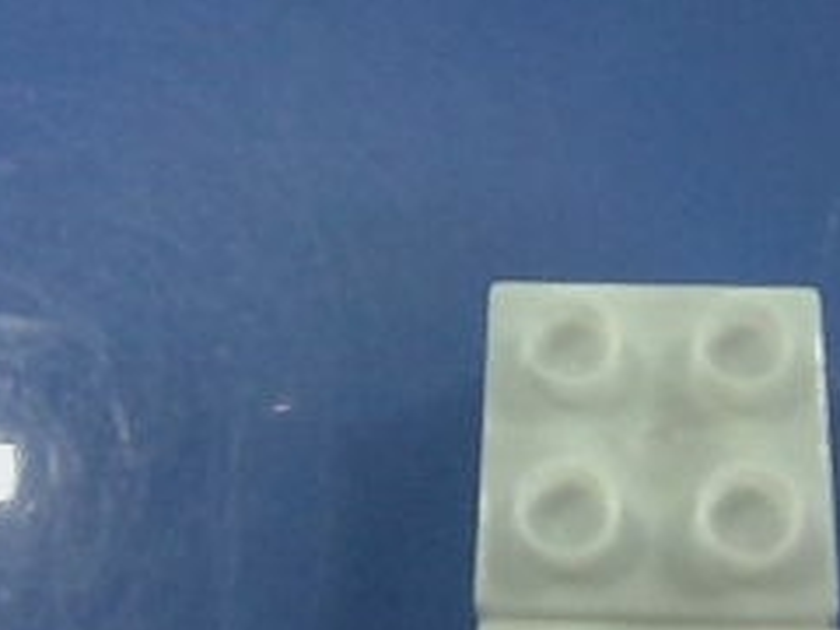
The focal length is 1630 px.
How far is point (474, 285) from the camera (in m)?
0.180
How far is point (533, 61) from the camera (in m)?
0.195
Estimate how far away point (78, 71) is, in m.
0.196
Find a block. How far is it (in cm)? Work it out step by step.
Position in the image: (659, 477)
Edges: (484, 453), (827, 453)
Size in pixels = 827 - 484 = 343 px
Real size: about 3.1 cm
Depth = focal length * real size / size in pixels = 1630 * 3.1 / 343 = 14.7 cm
